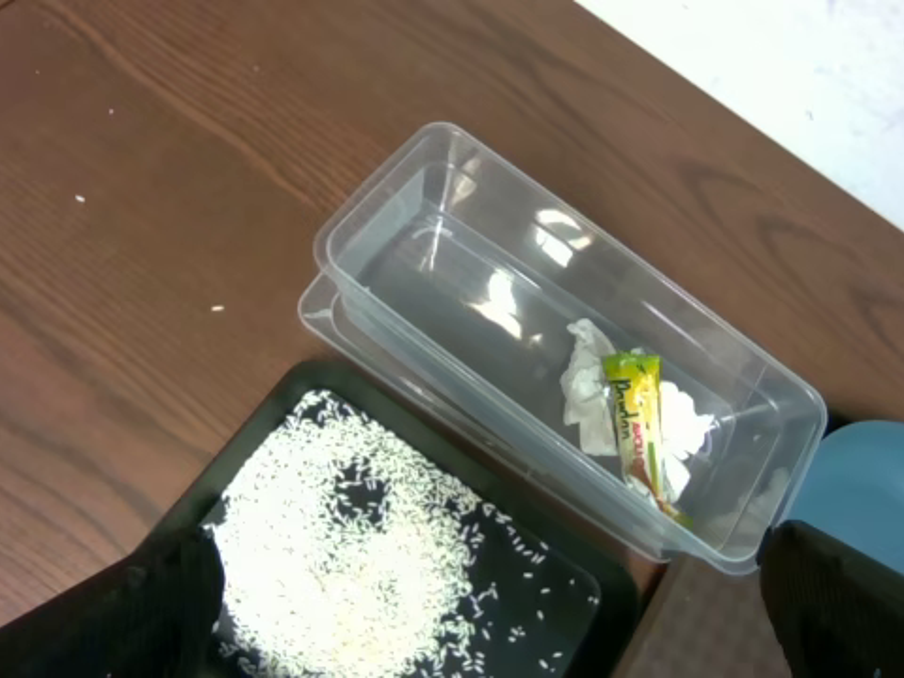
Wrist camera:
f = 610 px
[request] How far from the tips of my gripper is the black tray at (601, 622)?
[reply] roughly 36.2 cm
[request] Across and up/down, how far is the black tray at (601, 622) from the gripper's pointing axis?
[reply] right by 7.8 cm / down by 28.0 cm
